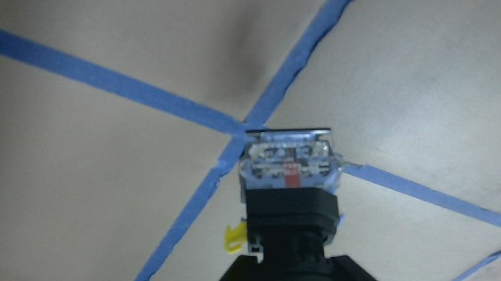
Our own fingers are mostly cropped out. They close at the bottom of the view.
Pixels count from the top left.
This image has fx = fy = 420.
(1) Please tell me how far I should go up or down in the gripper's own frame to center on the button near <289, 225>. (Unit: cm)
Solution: Up 2.4 centimetres
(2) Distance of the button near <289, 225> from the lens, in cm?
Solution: 13.7 centimetres
